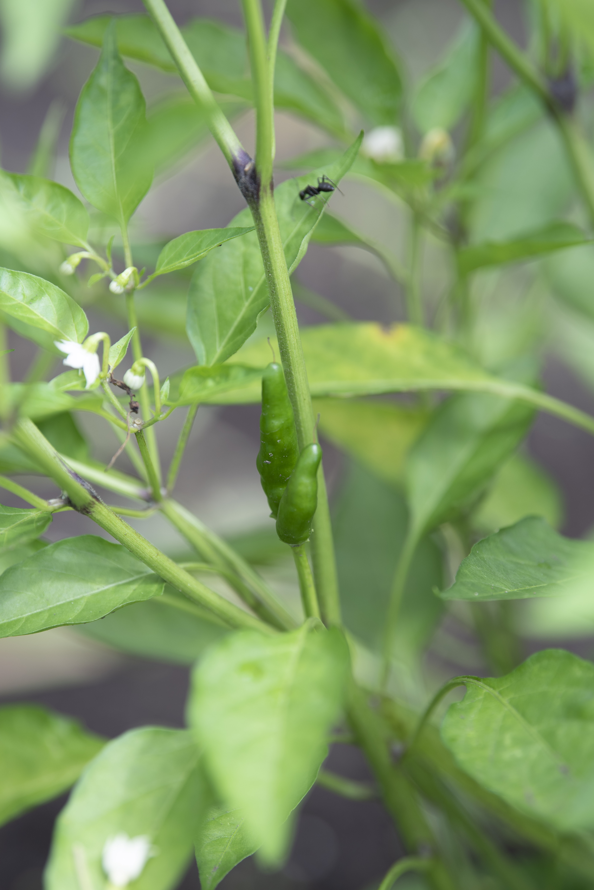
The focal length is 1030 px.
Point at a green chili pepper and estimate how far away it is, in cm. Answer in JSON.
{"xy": [276, 438], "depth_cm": 23.4}
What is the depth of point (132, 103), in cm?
25.6
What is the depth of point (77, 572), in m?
0.25
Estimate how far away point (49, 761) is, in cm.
34.5
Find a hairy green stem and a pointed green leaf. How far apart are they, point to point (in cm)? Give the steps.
Hairy green stem: pixel (126, 531), depth ≈ 23.4 cm
Pointed green leaf: pixel (268, 722), depth ≈ 19.5 cm
Offset in the image plane ≈ 4.7 cm
Depth offset = 23.4 - 19.5 = 3.9 cm
Straight-line distance = sqrt(offset in the image plane^2 + depth offset^2) = sqrt(4.7^2 + 3.9^2) = 6.1 cm
